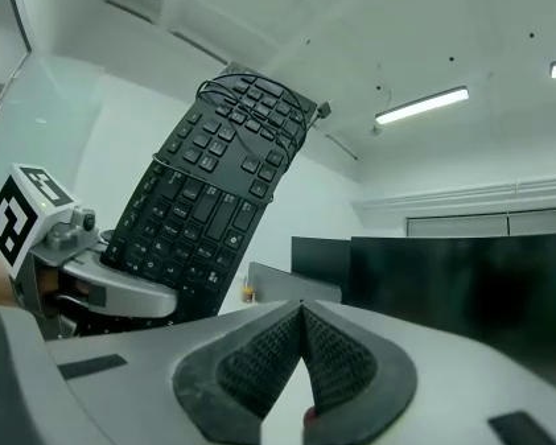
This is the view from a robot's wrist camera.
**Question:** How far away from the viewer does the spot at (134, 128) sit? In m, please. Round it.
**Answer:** Depth: 1.68 m.

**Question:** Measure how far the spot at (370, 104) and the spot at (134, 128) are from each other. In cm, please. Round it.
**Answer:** It's about 323 cm.

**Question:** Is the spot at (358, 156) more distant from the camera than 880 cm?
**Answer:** no

